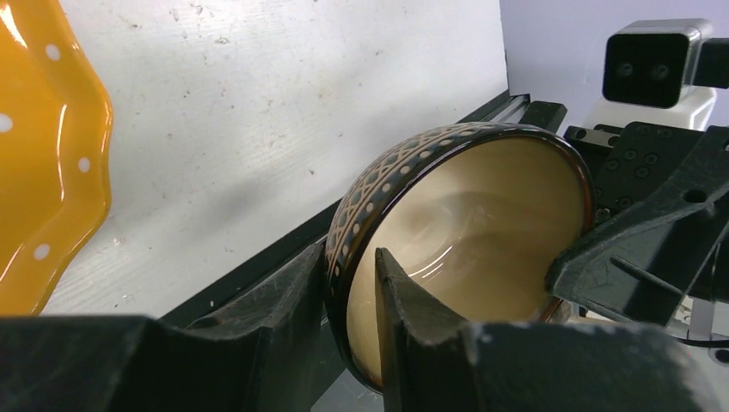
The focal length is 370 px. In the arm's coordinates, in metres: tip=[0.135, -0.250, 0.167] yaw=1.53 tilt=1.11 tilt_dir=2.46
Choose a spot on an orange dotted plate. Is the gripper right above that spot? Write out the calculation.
Orange dotted plate: pixel (54, 98)
Where the gripper would land: (178, 221)
Error right in the picture ≈ -0.072 m
Error up in the picture ≈ 0.063 m
Picture right, in the arm's axes = (cos(yaw), sin(yaw)) = (cos(1.53), sin(1.53)) = (0.041, 0.999)
Picture up, in the arm's axes = (-sin(yaw), cos(yaw)) = (-0.999, 0.041)
Move = error right * picture right + error up * picture up = -0.072 * (0.041, 0.999) + 0.063 * (-0.999, 0.041) = (-0.066, -0.069) m
Target = tip + move = (0.135, -0.250) + (-0.066, -0.069) = (0.069, -0.319) m
Distance to move = sqrt((-0.066)^2 + (-0.069)^2) = 0.095 m
Lined up (within 0.02 m)? 0.095 >= 0.02, so no
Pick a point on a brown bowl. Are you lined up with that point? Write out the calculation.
Brown bowl: pixel (469, 199)
Where the gripper would land: (178, 221)
Error right in the picture ≈ 0.054 m
Error up in the picture ≈ 0.020 m
Picture right, in the arm's axes = (cos(yaw), sin(yaw)) = (cos(1.53), sin(1.53)) = (0.041, 0.999)
Picture up, in the arm's axes = (-sin(yaw), cos(yaw)) = (-0.999, 0.041)
Move = error right * picture right + error up * picture up = 0.054 * (0.041, 0.999) + 0.020 * (-0.999, 0.041) = (-0.018, 0.055) m
Target = tip + move = (0.135, -0.250) + (-0.018, 0.055) = (0.117, -0.195) m
Distance to move = sqrt((-0.018)^2 + 0.055^2) = 0.058 m
Lined up (within 0.02 m)? 0.058 >= 0.02, so no
